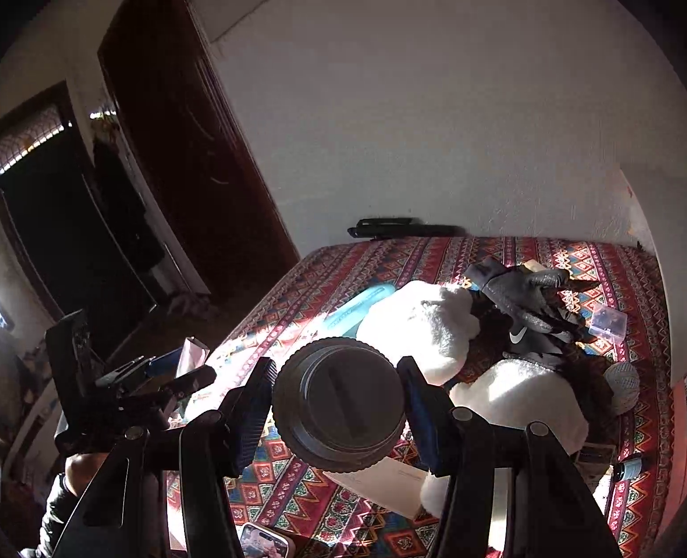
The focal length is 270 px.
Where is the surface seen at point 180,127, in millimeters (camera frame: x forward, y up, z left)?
(1153, 858, 892)

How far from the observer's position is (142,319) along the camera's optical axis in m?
2.030

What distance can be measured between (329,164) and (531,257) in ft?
1.962

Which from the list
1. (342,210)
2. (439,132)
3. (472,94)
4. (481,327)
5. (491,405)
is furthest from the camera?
(342,210)

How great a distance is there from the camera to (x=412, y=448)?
0.921ft

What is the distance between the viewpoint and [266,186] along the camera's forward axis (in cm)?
93.4

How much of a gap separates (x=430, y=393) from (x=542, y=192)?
67.7 centimetres

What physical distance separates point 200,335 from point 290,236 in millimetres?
1020

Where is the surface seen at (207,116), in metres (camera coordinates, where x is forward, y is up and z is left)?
(1.070, 0.825, 0.670)

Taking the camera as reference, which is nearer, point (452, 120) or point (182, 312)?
point (452, 120)

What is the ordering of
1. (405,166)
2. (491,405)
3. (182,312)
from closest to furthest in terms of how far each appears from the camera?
(491,405), (405,166), (182,312)

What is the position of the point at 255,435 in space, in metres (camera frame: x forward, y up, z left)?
(0.079, -0.053, 0.030)

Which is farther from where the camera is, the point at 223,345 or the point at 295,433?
the point at 223,345

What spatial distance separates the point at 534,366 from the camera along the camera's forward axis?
0.247 m

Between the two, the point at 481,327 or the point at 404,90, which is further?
the point at 404,90

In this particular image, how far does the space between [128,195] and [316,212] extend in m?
1.573

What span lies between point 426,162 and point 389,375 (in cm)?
65.8

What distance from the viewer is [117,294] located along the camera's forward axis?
180.5 centimetres

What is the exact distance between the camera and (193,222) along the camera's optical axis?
4.948ft

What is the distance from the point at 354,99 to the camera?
1.969ft

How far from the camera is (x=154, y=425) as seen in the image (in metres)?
0.145

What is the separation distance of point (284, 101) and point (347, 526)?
0.955m

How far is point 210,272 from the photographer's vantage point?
69.16 inches
